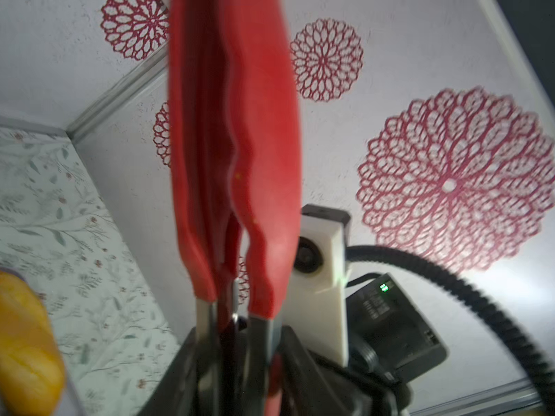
> How far does the surface at column 79, row 116 lie from the point of view of this shot?
Around 55.0 cm.
> Is the separation between the surface at column 320, row 352 and the camera under 40 cm?
yes
> which of the blurred long loaf @ column 13, row 342 and the surface at column 308, row 331 does the camera see from farther away
The blurred long loaf @ column 13, row 342 is further away.
> Say the depth of the surface at column 124, row 372.
The camera is 41.4 cm from the surface at column 124, row 372.
> How much distance separates the camera from the surface at column 327, row 227?
Around 12.5 cm.
> quick check: the surface at column 238, row 35 or the surface at column 478, row 352 closer to cam?
The surface at column 238, row 35 sits closer.
> Using depth, how far is the blurred long loaf @ column 13, row 342 from the surface at column 320, row 352?
approx 38.1 cm
